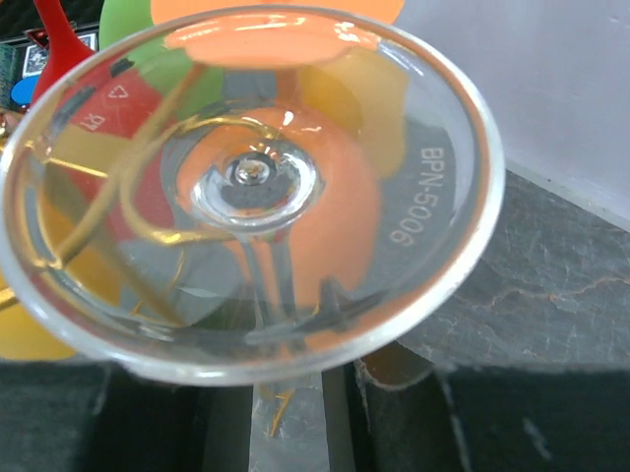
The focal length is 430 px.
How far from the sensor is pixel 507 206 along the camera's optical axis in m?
0.488

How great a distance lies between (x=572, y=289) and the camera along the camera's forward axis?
44.1cm

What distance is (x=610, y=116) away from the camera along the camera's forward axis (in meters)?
0.432

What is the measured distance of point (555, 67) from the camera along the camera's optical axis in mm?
431

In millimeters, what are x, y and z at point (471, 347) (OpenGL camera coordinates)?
(148, -107, -412)

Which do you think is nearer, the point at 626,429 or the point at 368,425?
the point at 626,429

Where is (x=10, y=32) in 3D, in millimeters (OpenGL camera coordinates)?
(-412, 275, -550)

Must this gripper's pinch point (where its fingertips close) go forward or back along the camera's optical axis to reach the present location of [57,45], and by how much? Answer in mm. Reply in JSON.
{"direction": "forward", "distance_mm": 37}

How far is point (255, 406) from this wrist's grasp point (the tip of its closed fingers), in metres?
0.276

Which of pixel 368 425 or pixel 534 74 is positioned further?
pixel 534 74

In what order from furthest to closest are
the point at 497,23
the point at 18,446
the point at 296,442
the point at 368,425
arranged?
1. the point at 497,23
2. the point at 296,442
3. the point at 368,425
4. the point at 18,446

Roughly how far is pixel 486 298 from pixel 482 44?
26.8 centimetres

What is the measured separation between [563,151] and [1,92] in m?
0.656

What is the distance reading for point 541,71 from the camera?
1.449 feet

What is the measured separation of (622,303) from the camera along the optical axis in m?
0.434

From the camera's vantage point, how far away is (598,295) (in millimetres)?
439

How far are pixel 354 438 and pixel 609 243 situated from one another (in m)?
0.507

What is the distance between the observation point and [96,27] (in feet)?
1.817

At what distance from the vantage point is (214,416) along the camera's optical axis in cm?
6.2

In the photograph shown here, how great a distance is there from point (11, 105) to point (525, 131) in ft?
1.981

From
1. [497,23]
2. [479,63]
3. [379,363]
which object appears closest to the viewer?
[379,363]

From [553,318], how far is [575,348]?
32 mm

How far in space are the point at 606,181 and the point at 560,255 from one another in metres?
0.105

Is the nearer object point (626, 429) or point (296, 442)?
point (626, 429)

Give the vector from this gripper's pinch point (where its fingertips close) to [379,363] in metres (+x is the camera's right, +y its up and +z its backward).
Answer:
(0.021, -0.006, 0.071)

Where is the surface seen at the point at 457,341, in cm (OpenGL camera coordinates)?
(13.6, -10.2, -41.4)

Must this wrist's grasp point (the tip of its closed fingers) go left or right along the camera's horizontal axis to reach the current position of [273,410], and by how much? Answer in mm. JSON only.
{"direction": "left", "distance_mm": 29}
